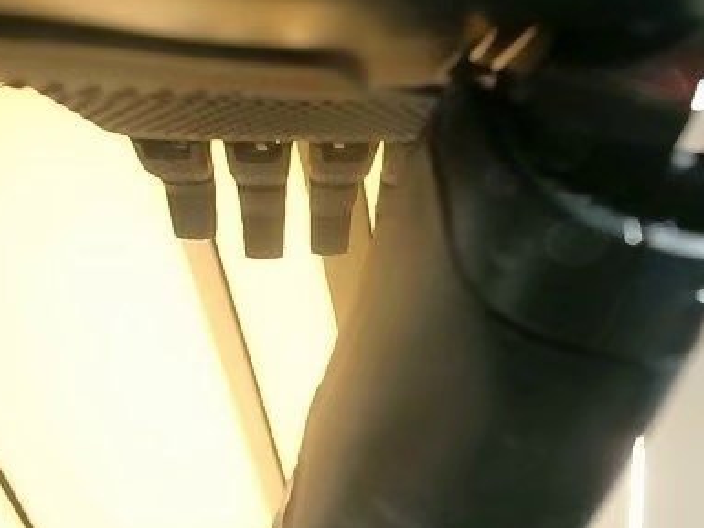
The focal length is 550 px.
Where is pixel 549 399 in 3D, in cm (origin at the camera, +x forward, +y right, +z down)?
(5.2, 1.8, 1.3)

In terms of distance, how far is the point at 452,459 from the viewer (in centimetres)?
5.7

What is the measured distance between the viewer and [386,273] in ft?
0.19

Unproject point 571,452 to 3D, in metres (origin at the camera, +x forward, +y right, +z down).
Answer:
(0.054, 0.021, 0.018)

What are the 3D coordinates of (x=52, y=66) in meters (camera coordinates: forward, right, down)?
(0.060, -0.032, -0.021)

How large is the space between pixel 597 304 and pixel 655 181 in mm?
13

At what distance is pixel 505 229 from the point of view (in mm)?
48

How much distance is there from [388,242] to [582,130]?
0.82 inches

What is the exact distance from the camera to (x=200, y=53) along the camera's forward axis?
57 millimetres

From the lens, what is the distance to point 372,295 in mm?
60

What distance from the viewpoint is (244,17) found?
54mm

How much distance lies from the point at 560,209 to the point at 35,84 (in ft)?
0.19

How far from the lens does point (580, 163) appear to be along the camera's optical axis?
5.2 centimetres

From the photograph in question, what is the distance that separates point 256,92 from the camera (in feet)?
0.22

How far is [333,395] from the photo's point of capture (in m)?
0.07
